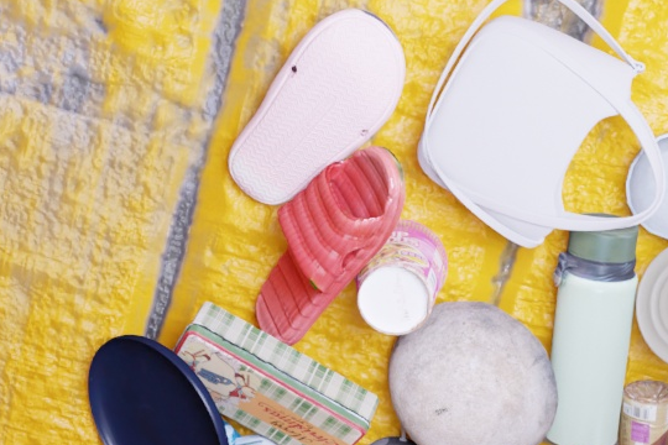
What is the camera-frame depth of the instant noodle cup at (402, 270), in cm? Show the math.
Edges: (438, 236), (369, 326)
True size parallel to the image plane ≈ 10.9 cm
Size in pixels = √((438 - 369)² + (326 - 236)²) = 113 px
Focal length ≈ 1140 px
Distance = focal length · true size / size in pixels = 1140 · 10.9 / 113 = 110.0 cm
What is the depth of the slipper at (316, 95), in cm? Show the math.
Edges: (383, 20), (258, 202)
True size parallel to the image plane ≈ 20.8 cm
Size in pixels = √((383 - 258)² + (202 - 20)²) = 221 px
Distance = focal length · true size / size in pixels = 1140 · 20.8 / 221 = 107.3 cm
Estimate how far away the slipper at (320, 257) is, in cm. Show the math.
Edges: (398, 163), (257, 322)
True size parallel to the image plane ≈ 20.1 cm
Size in pixels = √((398 - 257)² + (322 - 163)²) = 213 px
Distance = focal length · true size / size in pixels = 1140 · 20.1 / 213 = 107.6 cm
